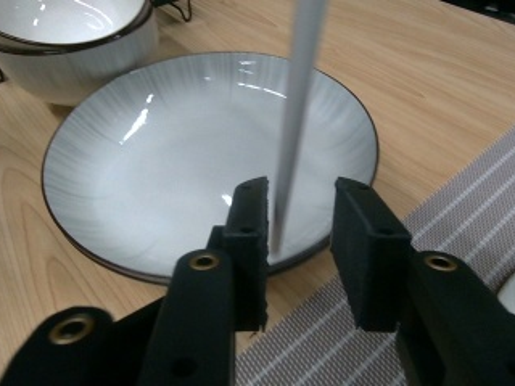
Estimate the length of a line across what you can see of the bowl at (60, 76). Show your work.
True span ≈ 9.8 cm
Edge pixels: (7, 75), (156, 43)
Apparent span = √((156 - 7)² + (75 - 43)²) = 152 px
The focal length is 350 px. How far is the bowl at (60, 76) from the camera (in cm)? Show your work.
Distance = focal length · true span / apparent span = 350 · 9.8 / 152 = 22.6 cm
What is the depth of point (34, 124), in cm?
26.2
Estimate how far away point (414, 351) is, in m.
0.070
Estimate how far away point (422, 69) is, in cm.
31.0
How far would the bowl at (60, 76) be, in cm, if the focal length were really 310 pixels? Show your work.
Distance = focal length · true span / apparent span = 310 · 9.8 / 152 = 20.0 cm
